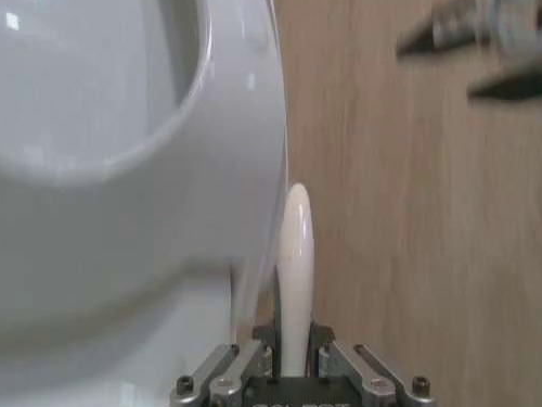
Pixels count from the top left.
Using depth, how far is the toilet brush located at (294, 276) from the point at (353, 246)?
approx. 45.1 centimetres
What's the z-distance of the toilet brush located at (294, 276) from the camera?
approx. 17.5 centimetres
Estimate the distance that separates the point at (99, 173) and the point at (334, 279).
approx. 47.4 centimetres
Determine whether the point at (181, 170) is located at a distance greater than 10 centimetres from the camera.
yep
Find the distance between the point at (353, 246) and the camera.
approx. 60.5 centimetres
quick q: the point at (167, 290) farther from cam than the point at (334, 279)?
nope
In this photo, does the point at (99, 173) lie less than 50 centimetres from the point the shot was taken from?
yep
